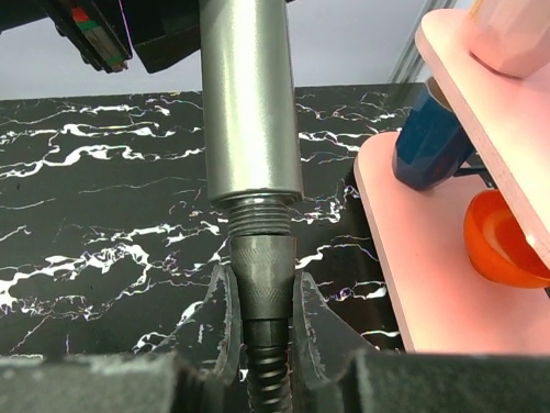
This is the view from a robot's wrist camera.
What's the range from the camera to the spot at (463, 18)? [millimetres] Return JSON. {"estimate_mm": 442}
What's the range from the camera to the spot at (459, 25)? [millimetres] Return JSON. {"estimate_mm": 429}
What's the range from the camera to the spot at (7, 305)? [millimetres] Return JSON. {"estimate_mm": 333}
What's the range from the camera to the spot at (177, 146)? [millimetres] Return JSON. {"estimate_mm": 501}
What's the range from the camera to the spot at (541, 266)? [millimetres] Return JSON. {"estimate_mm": 408}
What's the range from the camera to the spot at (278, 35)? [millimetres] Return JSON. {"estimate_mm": 141}
